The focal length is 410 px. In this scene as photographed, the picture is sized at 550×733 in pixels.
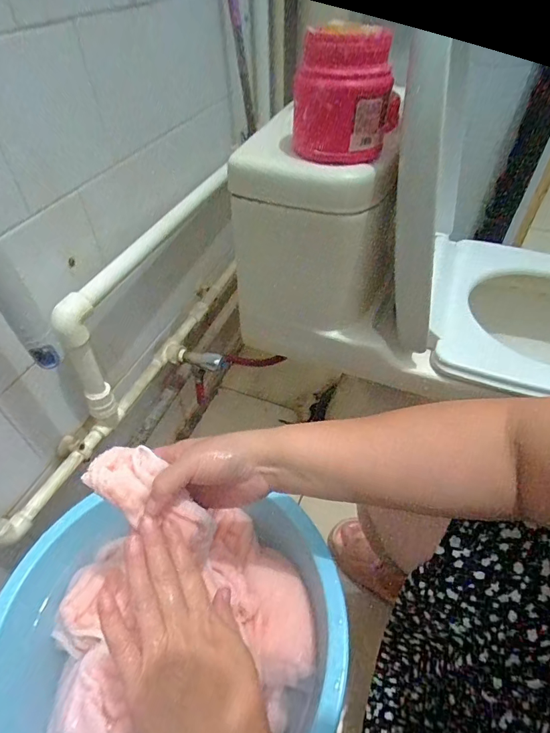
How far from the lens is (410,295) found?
92.3 centimetres

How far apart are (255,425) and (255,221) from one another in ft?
2.04

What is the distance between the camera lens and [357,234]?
0.51 m

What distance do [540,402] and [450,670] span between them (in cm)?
30.2

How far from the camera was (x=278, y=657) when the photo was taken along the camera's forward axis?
417 millimetres

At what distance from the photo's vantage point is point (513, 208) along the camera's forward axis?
111.3 centimetres

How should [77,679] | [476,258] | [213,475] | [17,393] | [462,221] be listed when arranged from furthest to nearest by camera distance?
1. [462,221]
2. [476,258]
3. [17,393]
4. [77,679]
5. [213,475]

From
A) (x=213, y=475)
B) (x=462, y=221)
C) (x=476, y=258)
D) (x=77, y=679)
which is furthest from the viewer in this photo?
(x=462, y=221)

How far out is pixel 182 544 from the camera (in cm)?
33.0

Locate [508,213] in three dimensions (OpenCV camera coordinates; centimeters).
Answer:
(63.7, -41.8, 111.3)

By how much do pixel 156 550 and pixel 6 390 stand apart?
0.30 metres

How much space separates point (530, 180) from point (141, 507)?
1163mm

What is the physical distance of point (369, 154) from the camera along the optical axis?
43.9 cm

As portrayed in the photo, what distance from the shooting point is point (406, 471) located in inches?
12.66

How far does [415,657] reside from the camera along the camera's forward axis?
0.47 metres

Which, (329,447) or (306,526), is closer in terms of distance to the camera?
(329,447)

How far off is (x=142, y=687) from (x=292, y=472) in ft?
0.57

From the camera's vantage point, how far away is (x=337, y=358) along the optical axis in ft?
1.99

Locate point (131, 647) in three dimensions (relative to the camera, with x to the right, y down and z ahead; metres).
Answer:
(-0.097, 0.190, 0.275)

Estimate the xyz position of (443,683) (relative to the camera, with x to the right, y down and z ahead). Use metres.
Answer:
(0.178, 0.334, 0.429)

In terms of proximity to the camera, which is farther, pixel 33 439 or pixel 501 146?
pixel 501 146

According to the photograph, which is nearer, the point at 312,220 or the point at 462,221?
the point at 312,220

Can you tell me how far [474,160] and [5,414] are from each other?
34.15 inches
